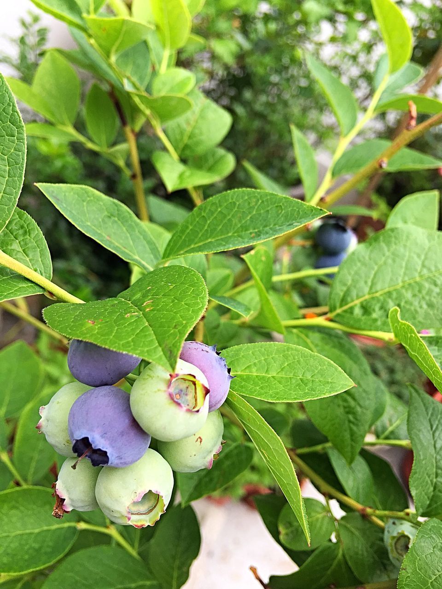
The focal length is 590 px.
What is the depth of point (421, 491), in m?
0.16
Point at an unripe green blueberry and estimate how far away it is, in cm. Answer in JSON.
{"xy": [170, 401], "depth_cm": 10.1}
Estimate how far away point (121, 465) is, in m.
0.11
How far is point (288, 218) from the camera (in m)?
0.13
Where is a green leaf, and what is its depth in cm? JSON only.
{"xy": [139, 316], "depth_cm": 10.2}
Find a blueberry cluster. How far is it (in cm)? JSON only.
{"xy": [130, 430], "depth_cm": 10.7}
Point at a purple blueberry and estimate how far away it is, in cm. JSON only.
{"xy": [106, 428], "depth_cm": 10.4}
